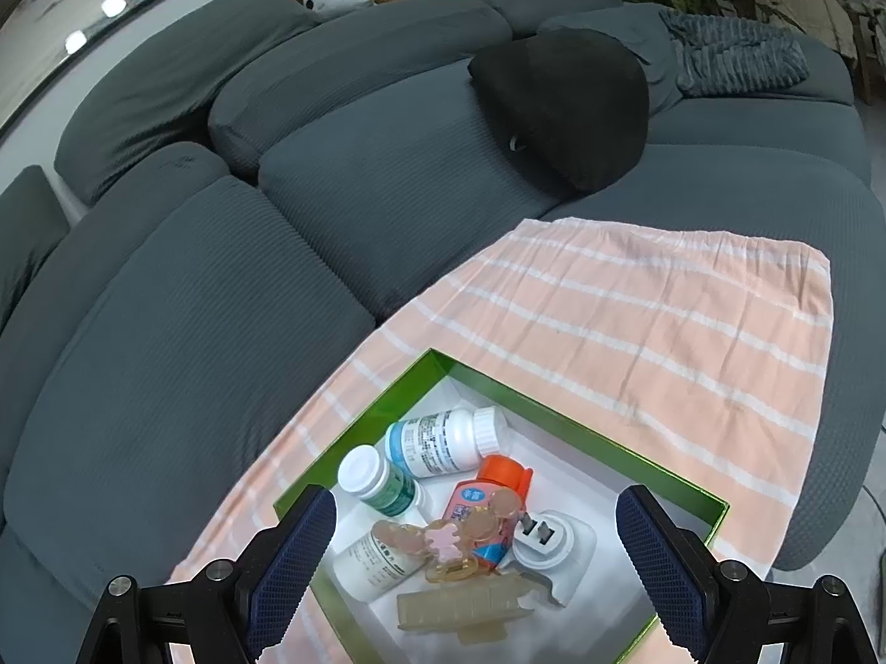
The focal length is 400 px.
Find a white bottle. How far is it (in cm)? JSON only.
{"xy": [453, 440], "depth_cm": 28.7}
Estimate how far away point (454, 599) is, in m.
0.208
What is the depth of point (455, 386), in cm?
34.7
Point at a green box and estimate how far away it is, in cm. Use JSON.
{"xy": [432, 368], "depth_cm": 33.9}
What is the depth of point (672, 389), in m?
0.284
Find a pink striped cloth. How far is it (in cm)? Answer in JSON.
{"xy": [688, 345], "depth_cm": 29.3}
